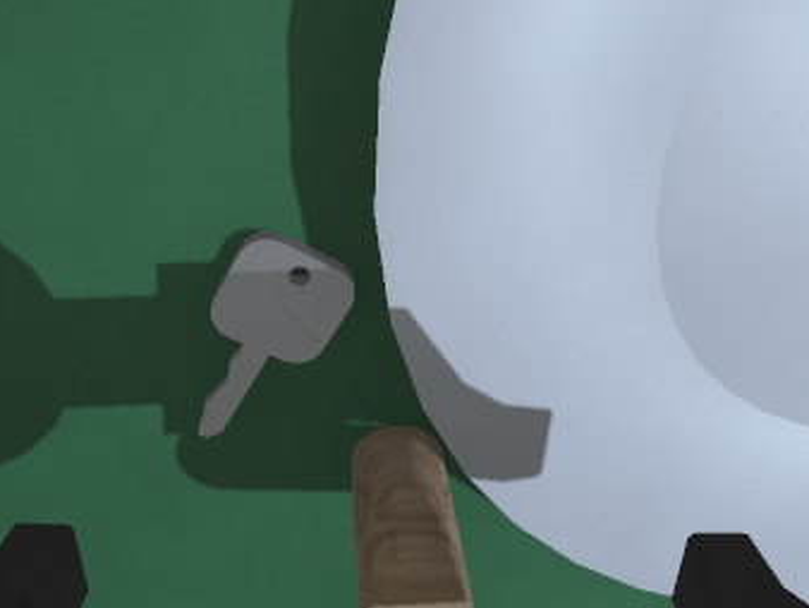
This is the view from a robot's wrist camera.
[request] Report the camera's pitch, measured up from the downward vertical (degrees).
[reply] 32°
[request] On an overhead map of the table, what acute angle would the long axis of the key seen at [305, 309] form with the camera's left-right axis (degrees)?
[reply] 58°
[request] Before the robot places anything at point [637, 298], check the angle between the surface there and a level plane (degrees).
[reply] 19°
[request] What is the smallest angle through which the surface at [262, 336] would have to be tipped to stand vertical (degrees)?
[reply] 88°
